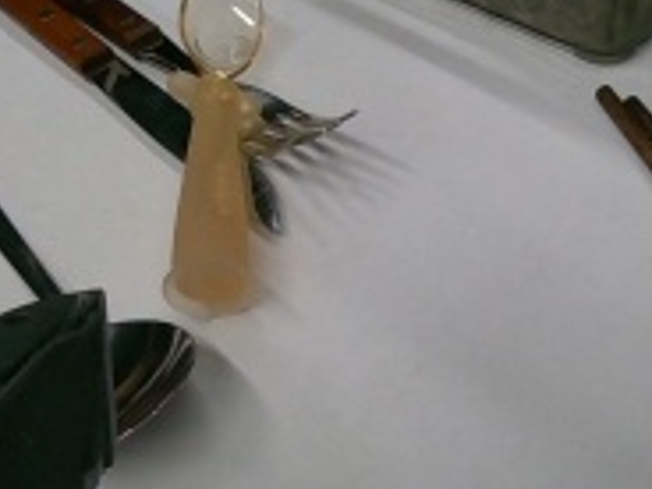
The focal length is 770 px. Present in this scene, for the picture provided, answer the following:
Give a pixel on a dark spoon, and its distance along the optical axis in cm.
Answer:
[139,370], 16.3 cm

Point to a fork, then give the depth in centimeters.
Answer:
(299, 118), 23.0 centimeters

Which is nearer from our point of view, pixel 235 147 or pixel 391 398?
pixel 391 398

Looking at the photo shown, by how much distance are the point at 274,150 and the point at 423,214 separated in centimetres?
5.0

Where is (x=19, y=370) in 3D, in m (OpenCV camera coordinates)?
(-0.027, 0.011, 0.070)

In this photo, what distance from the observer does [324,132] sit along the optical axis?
0.23 m

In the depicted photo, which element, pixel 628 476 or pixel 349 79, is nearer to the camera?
pixel 628 476

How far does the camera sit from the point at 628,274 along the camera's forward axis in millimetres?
172

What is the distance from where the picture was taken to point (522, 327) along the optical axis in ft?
0.55

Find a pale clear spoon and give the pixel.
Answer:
(217, 157)

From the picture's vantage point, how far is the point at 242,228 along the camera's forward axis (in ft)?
0.62

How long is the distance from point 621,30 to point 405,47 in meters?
0.07

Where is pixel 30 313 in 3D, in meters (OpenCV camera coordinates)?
(-0.030, 0.007, 0.080)

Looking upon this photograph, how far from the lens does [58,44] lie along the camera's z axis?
0.887ft

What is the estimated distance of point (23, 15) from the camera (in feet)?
0.94

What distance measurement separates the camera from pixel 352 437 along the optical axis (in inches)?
6.22

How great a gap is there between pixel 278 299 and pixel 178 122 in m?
0.08

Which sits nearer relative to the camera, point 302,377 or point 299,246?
point 302,377

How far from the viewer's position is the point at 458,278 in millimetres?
181

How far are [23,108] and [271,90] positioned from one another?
0.276ft
